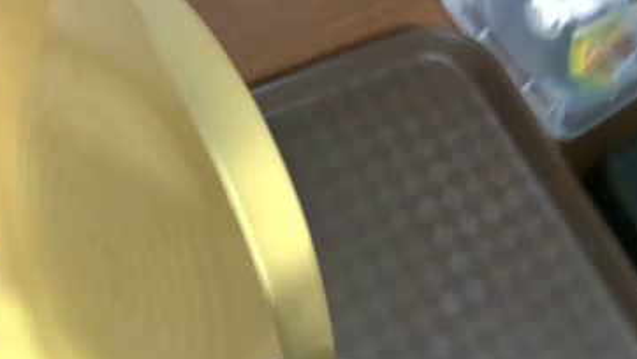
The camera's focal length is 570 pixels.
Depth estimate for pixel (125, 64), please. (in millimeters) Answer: I'd estimate 139 mm.
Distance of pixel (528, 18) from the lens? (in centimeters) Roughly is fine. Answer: 38 cm from the camera.
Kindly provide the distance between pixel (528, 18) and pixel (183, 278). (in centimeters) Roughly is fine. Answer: Best guess: 33 cm.
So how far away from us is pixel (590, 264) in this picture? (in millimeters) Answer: That's 341 mm.
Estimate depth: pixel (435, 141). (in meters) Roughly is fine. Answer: Depth: 0.36 m.
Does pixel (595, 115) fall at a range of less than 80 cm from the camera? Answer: Yes.
